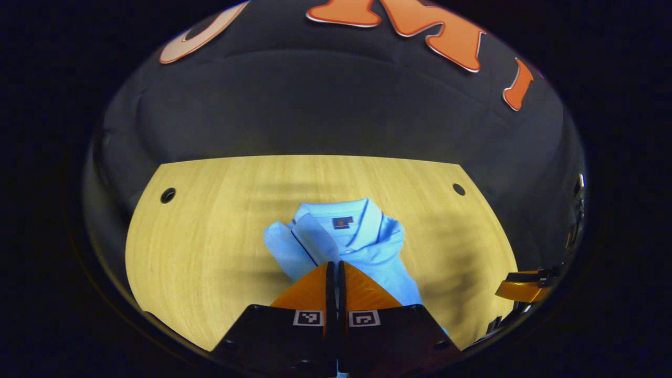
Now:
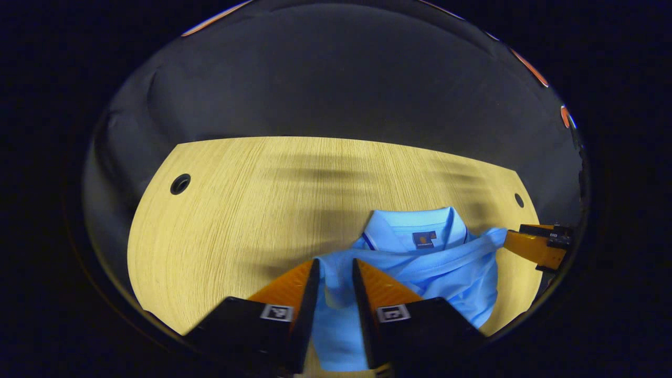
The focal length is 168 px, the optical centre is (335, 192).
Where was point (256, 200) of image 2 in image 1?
[226, 199]
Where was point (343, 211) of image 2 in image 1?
[283, 200]
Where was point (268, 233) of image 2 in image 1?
[234, 219]
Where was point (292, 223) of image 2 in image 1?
[249, 211]
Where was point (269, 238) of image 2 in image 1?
[235, 222]
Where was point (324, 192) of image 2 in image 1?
[271, 190]
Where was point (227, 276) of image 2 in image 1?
[206, 252]
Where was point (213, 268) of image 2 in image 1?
[197, 248]
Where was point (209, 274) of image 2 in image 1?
[193, 253]
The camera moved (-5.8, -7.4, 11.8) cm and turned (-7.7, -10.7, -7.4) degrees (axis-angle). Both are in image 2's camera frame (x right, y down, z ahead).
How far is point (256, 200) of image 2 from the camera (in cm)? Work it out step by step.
Match in image 1: (226, 199)
Lens distortion: too large to triangulate
Estimated depth ≈ 26.5 cm
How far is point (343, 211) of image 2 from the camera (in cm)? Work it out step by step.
Match in image 1: (283, 200)
Lens distortion: small
Without the rotation = (283, 200) rotated by (7.7, 10.7, 7.4) degrees = (317, 173)
Parallax in y = 173 - 211 = -38 px
Pixels from centre = 173 - 192 = -19 px
Depth = (focal length · move down - pixels from centre · move ahead) / parallax = (168 · (-7.4) - (-19) · 11.8) / (-38) = (-1243.2 - (-224.2)) / (-38) = -1019 / (-38) = 26.8 cm
